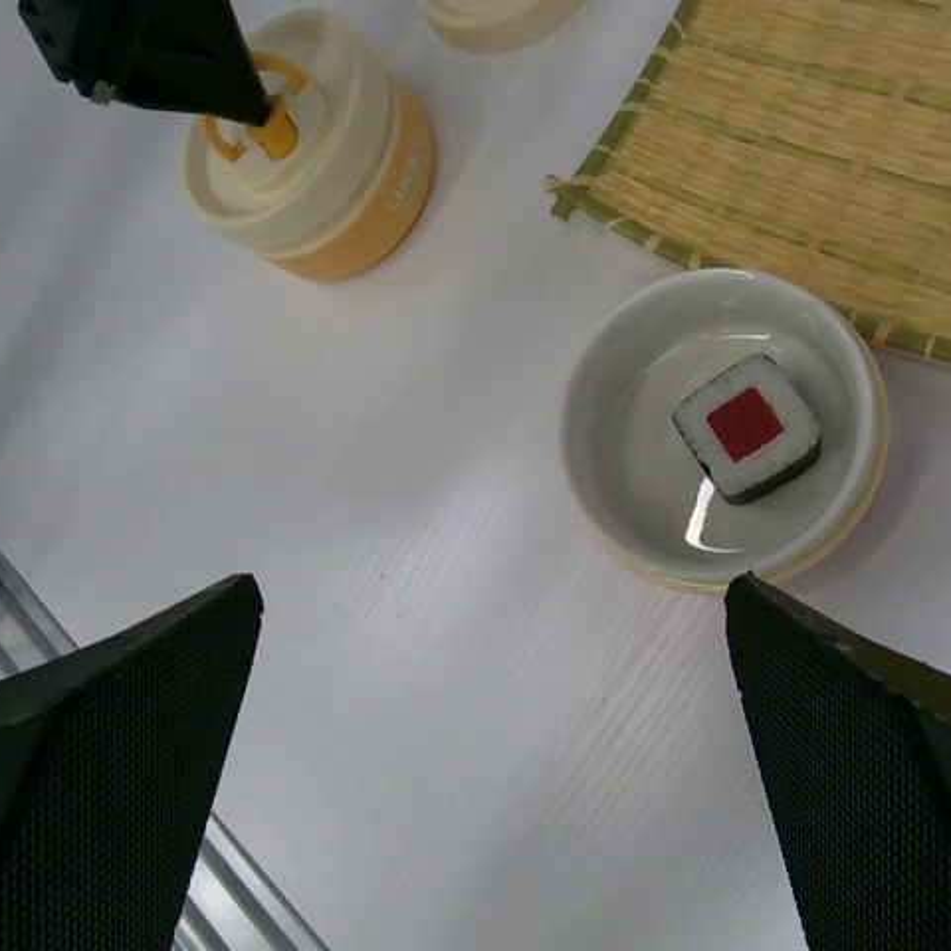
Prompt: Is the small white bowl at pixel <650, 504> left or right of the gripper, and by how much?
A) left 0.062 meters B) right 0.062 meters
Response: B

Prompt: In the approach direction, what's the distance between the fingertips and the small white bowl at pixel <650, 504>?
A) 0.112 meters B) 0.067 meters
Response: A

